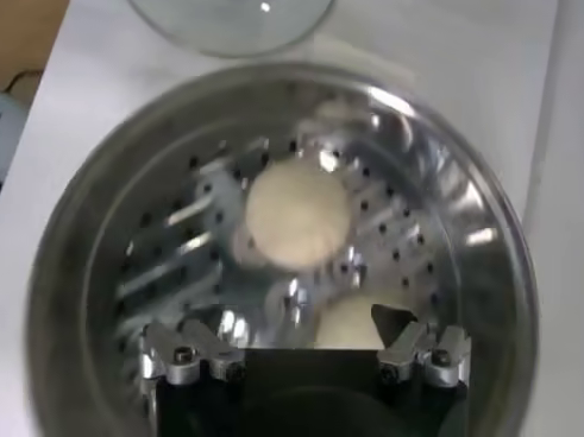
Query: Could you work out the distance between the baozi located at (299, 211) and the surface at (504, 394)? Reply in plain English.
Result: The real-world distance between the baozi located at (299, 211) and the surface at (504, 394) is approximately 17.2 centimetres.
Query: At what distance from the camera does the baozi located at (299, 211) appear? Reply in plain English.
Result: The baozi located at (299, 211) appears at a camera distance of 26.1 centimetres.
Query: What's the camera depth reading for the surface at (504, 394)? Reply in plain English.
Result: In this image, the depth of the surface at (504, 394) is roughly 24.6 centimetres.
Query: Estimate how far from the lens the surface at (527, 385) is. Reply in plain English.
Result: The surface at (527, 385) is at a depth of 24.7 centimetres.
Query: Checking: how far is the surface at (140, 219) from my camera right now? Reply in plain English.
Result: The distance between the camera and the surface at (140, 219) comes out to 27.9 centimetres.
